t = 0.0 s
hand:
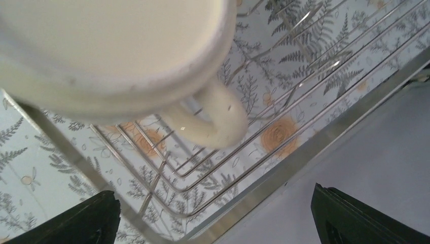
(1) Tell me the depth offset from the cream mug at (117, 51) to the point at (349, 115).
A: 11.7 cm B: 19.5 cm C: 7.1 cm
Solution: B
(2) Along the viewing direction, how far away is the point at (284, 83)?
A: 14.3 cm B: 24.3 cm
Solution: B
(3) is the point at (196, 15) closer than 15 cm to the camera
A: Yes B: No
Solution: A
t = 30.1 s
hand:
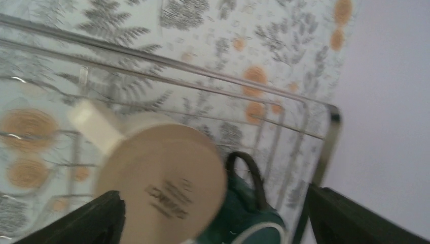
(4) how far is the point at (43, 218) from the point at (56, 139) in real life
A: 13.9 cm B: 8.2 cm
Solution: B
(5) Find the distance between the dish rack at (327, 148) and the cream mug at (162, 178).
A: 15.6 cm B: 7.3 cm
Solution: A
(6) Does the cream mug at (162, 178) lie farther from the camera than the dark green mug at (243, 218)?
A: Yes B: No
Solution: B
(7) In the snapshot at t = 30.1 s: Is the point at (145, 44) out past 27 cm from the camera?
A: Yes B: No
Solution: B
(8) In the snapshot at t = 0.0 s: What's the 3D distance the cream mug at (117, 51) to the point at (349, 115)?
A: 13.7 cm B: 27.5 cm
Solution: B
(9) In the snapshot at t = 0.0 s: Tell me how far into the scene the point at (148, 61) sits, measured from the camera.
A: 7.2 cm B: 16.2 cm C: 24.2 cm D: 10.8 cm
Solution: A
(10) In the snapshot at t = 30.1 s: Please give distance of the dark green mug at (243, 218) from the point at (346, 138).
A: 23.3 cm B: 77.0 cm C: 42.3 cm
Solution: A
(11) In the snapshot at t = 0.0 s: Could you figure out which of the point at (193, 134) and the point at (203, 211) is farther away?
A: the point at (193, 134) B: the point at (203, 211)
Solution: B
